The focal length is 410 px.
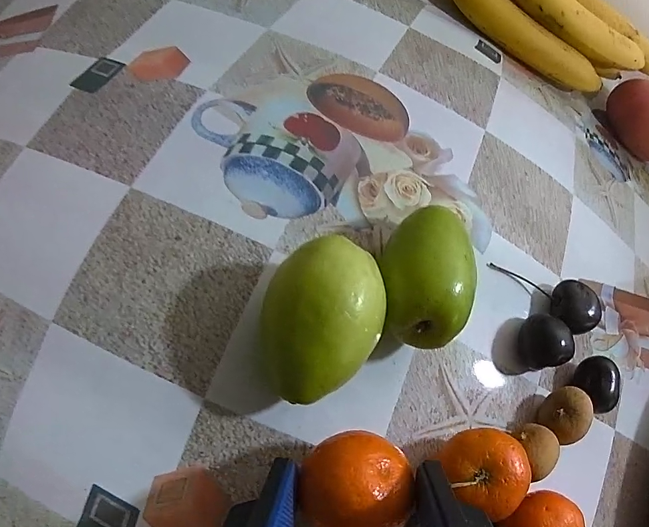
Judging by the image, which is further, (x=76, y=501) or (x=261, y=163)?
(x=261, y=163)

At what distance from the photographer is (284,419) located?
0.136 m

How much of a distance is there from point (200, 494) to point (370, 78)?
0.210 metres

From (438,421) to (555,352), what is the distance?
0.200 feet

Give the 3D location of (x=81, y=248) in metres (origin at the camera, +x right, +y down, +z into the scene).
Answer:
(-0.095, -0.011, 0.141)

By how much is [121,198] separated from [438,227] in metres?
0.124

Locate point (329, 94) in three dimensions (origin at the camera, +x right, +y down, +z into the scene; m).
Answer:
(0.001, -0.087, 0.197)

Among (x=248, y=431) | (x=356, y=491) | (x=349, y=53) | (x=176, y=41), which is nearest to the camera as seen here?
(x=356, y=491)

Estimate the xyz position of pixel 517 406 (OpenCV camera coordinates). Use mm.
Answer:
(87, 61, 161)

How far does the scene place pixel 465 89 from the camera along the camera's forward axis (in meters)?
0.223

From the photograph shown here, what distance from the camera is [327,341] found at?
11.7 centimetres

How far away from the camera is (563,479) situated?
152 millimetres

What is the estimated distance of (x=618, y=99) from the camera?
0.837ft

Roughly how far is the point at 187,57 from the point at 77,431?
0.590ft

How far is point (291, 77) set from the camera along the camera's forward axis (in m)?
0.196

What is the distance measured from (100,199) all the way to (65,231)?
1.9 cm

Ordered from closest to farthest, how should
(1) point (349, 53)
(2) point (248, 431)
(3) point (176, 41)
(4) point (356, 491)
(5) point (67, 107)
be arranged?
(4) point (356, 491) < (2) point (248, 431) < (5) point (67, 107) < (3) point (176, 41) < (1) point (349, 53)

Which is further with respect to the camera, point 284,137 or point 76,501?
point 284,137

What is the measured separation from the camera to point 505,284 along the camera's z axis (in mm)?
181

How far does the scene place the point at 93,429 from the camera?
0.118 metres

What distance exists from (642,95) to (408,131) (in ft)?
0.725

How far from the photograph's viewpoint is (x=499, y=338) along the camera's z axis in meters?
0.170

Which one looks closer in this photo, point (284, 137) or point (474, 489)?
point (474, 489)
